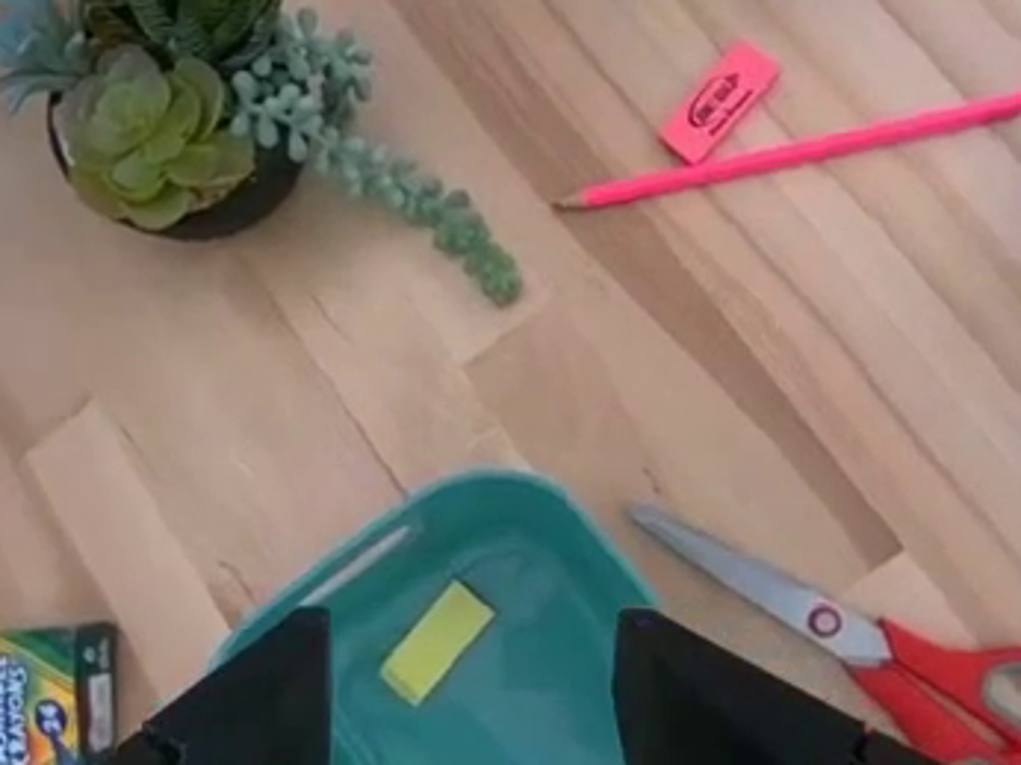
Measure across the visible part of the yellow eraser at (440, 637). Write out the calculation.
True size ~ 4.9 cm
Opposite edges: (396, 689), (477, 595)
Size in the image = sqrt((477 - 396)**2 + (689 - 595)**2) = 124 px
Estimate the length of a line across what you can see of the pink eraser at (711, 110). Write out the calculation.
True size ~ 5.0 cm
Opposite edges: (674, 151), (763, 53)
Size in the image = sqrt((763 - 674)**2 + (151 - 53)**2) = 132 px
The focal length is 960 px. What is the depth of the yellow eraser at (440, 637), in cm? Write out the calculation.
Depth = focal length * true size / size in the image = 960 * 4.9 / 124 = 37.9 cm
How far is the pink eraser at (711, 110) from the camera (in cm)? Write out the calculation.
Depth = focal length * true size / size in the image = 960 * 5.0 / 132 = 36.4 cm
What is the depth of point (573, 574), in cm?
36.3
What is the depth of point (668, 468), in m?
0.366
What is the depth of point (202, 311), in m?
0.415
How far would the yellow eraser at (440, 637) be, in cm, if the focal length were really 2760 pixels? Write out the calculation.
Depth = focal length * true size / size in the image = 2760 * 4.9 / 124 = 109.1 cm
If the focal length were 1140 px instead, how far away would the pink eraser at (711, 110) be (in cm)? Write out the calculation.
Depth = focal length * true size / size in the image = 1140 * 5.0 / 132 = 43.2 cm
